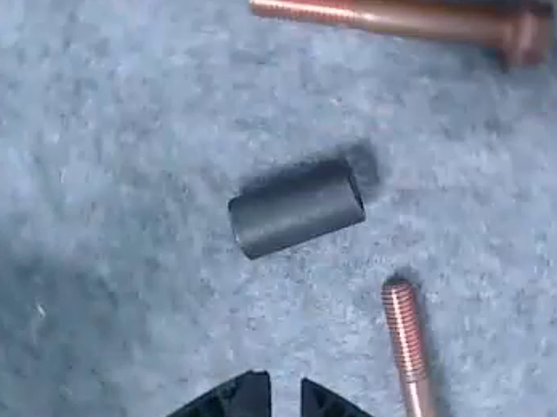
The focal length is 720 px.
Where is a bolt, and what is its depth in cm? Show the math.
Pixel: (514, 29)
Edge pixels: (252, 10), (551, 35)
Apparent size = √((551 − 252)² + (35 − 10)²) = 300 px
Real size ≈ 7.4 cm
Distance from the camera = focal length × real size / apparent size = 720 × 7.4 / 300 = 17.8 cm
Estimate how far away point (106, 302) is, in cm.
21.9
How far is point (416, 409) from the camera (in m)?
0.216
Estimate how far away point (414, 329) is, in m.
0.209
